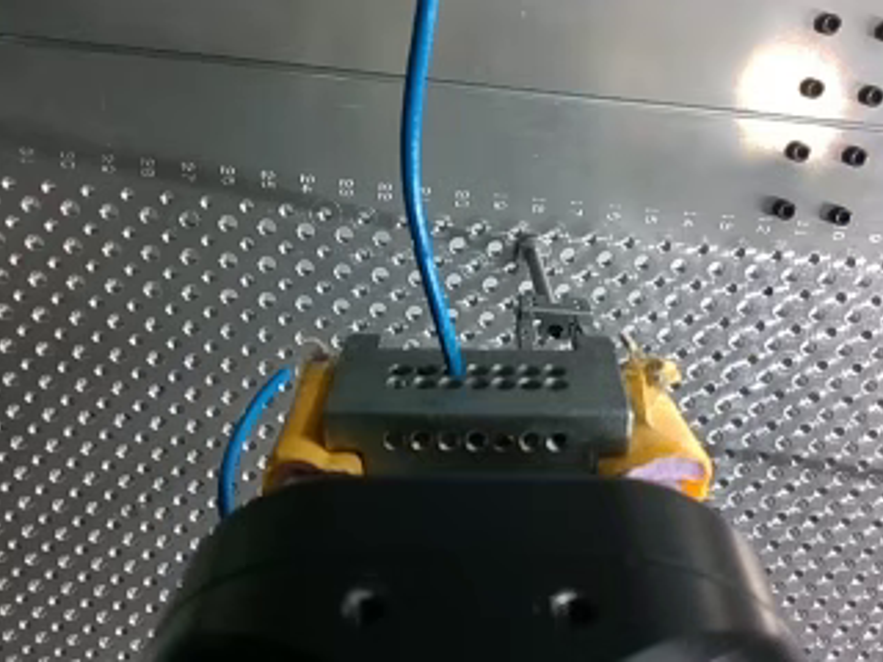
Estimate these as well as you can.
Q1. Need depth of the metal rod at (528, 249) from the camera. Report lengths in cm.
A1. 43.4

